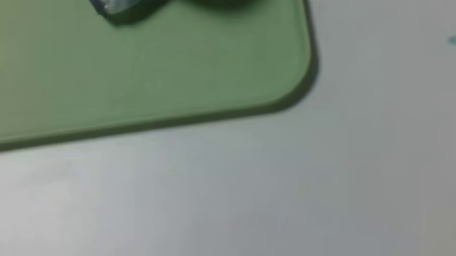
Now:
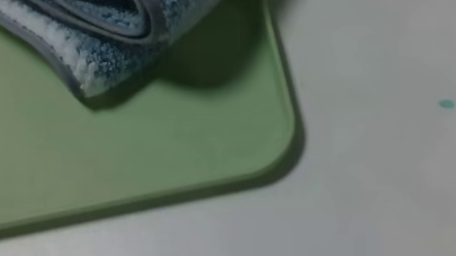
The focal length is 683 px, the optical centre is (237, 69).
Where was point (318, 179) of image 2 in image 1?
[328, 109]
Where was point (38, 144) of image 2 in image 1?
[63, 57]
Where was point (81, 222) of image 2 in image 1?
[107, 136]
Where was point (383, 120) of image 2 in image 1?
[395, 53]
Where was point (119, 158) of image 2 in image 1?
[141, 76]
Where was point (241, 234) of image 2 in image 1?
[254, 156]
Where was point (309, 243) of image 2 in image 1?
[316, 168]
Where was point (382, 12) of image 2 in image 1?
out of view
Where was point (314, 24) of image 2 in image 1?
out of view
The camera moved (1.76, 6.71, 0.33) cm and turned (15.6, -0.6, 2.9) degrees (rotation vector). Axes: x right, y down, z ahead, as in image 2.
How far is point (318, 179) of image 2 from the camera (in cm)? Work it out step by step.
Match in image 1: (328, 109)
Lens distortion: small
Without the rotation = (328, 109) rotated by (-15.6, 0.6, -2.9) degrees = (347, 298)
Parallax in y = 298 − 179 = 119 px
Pixels from centre = 298 − 69 = 229 px
Depth = (focal length × move down − pixels from centre × move ahead) / parallax = (683 × 6.71 − 229 × 0.33) / 119 = (4582.93 − 75.57) / 119 = 4507.36 / 119 = 37.9 cm
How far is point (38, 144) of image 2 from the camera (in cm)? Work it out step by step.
Match in image 1: (63, 57)
Lens distortion: small
Without the rotation = (63, 57) rotated by (-15.6, 0.6, -2.9) degrees = (69, 256)
Parallax in y = 256 − 144 = 112 px
Pixels from centre = 256 − 69 = 187 px
Depth = (focal length × move down − pixels from centre × move ahead) / parallax = (683 × 6.71 − 187 × 0.33) / 112 = (4582.93 − 61.71) / 112 = 4521.22 / 112 = 40.4 cm
